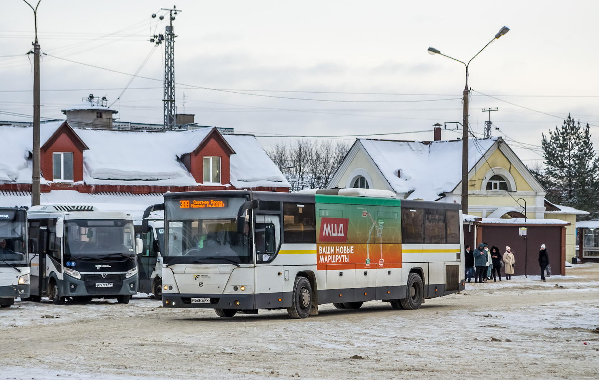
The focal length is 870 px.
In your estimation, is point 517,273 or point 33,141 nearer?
point 33,141

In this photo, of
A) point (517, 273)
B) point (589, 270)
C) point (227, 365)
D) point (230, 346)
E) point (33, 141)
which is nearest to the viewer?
point (227, 365)

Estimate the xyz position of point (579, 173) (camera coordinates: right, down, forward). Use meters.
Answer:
(24.20, -1.43, 75.31)

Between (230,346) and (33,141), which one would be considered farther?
(33,141)

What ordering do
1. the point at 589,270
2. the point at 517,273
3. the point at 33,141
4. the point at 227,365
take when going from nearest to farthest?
the point at 227,365 → the point at 33,141 → the point at 517,273 → the point at 589,270

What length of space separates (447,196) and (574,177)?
28.6m

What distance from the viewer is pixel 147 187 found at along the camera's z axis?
45844 mm

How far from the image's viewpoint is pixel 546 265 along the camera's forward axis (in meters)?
38.1

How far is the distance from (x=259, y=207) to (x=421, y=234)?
6.78 meters

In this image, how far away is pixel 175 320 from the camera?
62.9 feet

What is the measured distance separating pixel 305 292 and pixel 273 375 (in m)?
8.91

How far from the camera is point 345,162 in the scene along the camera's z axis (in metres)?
58.5

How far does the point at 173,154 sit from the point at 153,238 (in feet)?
69.9

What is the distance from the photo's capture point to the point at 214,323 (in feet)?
59.7

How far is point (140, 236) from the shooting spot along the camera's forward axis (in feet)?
96.7

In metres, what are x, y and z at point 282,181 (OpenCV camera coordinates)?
(-0.94, -0.50, 48.84)

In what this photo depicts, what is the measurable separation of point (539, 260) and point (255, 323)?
23.1 metres

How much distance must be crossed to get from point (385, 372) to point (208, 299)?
25.7 feet

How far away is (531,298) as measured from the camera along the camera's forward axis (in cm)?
2711

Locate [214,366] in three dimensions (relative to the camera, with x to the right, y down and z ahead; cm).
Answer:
(-112, 234, 1155)

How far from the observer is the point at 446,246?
24.8 metres

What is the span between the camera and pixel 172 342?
14.2m

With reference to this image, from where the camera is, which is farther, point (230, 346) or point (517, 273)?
point (517, 273)
